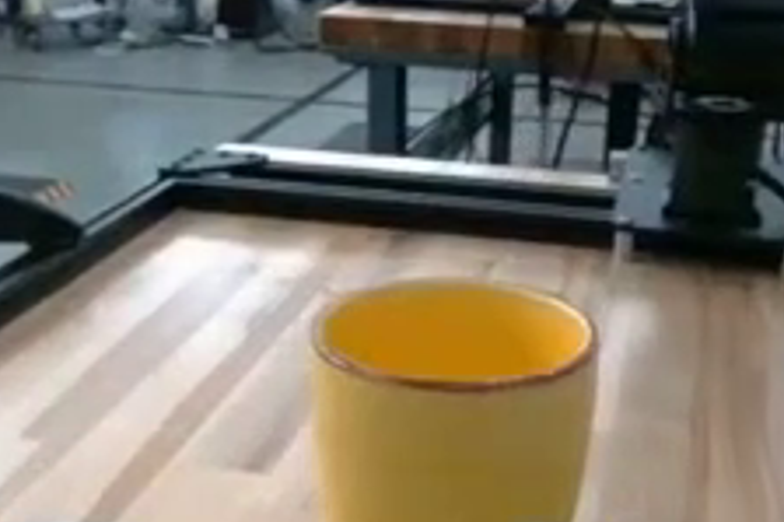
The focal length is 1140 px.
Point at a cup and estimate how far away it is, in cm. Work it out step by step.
Position in the image: (460, 499)
Opposite edges: (320, 465), (582, 465)
Span in the image = 582 - 320 = 262 px
Actual span ≈ 7.9 cm
Depth = focal length × actual span / span in the image = 1140 × 7.9 / 262 = 34.4 cm
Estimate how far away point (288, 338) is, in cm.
59.1
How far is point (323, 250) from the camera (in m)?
0.722
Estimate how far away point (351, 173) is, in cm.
82.0
